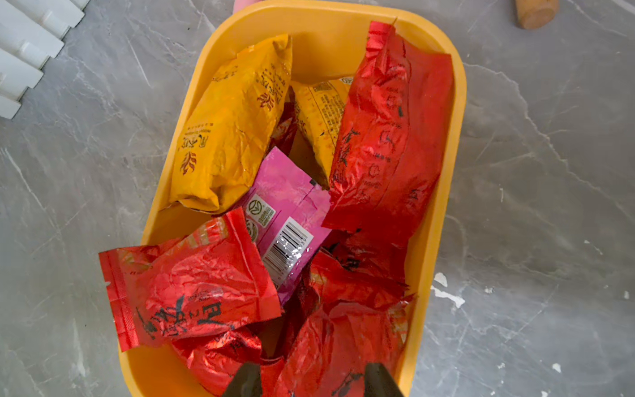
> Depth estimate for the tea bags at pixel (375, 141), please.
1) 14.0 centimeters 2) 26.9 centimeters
1)
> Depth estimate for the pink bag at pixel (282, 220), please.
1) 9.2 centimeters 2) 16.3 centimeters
2)
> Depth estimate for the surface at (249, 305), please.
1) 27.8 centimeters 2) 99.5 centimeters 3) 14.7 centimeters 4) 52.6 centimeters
3)
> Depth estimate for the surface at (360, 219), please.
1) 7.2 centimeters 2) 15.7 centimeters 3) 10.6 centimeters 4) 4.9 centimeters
2)
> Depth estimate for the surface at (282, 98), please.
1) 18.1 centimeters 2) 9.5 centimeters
1)
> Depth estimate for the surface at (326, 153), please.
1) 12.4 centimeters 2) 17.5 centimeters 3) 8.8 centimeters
2)
